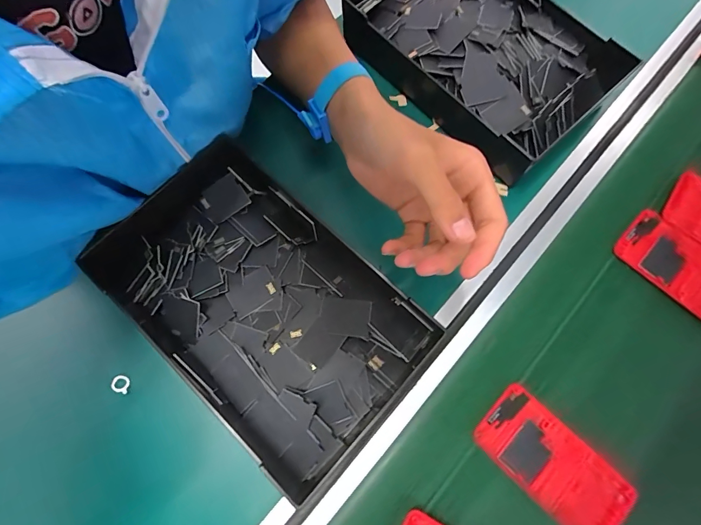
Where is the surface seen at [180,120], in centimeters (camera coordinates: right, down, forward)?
(-13.5, -11.3, 30.2)

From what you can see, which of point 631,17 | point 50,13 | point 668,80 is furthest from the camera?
point 631,17

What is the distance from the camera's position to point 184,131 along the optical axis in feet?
1.022

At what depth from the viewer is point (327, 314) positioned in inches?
12.82

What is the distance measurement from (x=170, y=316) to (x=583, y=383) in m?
0.424

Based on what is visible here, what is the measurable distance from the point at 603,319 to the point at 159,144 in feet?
1.458

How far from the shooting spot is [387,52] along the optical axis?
37.5cm

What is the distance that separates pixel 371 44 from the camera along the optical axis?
1.255ft

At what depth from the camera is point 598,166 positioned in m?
0.382

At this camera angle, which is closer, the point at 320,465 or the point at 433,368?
the point at 320,465

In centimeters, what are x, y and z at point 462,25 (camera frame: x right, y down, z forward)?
(11.0, -23.3, 36.9)

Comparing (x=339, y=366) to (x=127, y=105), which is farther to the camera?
(x=339, y=366)

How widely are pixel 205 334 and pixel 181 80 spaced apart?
20.1cm

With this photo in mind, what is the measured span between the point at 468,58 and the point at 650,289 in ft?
0.915

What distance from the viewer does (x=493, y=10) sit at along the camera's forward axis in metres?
0.382

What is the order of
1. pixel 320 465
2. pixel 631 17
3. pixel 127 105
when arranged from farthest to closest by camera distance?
pixel 631 17 > pixel 320 465 > pixel 127 105

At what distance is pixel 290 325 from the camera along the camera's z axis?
1.070 ft

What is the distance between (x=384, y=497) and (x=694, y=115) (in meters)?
0.509

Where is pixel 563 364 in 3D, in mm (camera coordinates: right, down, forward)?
(233, 111, 420)

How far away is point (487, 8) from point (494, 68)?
0.080 meters

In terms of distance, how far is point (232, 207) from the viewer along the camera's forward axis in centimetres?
34.0

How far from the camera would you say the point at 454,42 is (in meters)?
0.366

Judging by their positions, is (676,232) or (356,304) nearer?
(356,304)
